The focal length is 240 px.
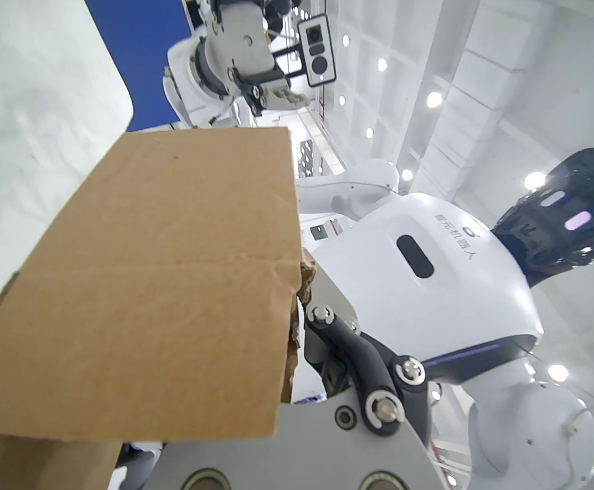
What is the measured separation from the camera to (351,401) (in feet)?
0.196

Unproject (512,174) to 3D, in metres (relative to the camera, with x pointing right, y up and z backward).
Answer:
(4.526, 1.493, -4.813)

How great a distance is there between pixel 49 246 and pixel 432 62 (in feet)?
22.053

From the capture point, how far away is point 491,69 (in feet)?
14.410

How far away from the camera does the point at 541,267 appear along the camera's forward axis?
15.04 inches

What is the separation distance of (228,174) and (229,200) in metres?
0.014

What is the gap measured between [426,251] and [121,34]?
1137mm

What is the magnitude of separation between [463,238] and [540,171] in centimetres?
628.6

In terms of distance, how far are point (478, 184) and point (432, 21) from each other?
11.435ft

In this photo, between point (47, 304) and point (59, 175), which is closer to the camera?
point (47, 304)

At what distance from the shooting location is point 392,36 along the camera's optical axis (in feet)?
16.542

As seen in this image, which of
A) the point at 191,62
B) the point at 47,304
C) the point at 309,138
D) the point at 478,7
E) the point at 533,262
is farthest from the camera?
the point at 309,138

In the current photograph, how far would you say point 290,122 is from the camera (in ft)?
25.766

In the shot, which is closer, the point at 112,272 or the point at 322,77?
the point at 112,272

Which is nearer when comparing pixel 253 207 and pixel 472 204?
pixel 253 207

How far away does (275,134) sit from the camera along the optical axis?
4.17 inches

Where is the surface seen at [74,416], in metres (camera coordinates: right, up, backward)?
(-0.045, -0.034, -0.042)

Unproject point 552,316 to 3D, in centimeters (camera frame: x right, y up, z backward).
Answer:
(492.2, -136.2, -418.5)

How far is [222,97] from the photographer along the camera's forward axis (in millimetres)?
279

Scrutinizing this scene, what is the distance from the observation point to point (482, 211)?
17.386 ft

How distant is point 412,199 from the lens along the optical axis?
1.250 feet

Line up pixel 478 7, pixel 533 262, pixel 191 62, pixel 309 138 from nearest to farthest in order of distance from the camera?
1. pixel 191 62
2. pixel 533 262
3. pixel 478 7
4. pixel 309 138
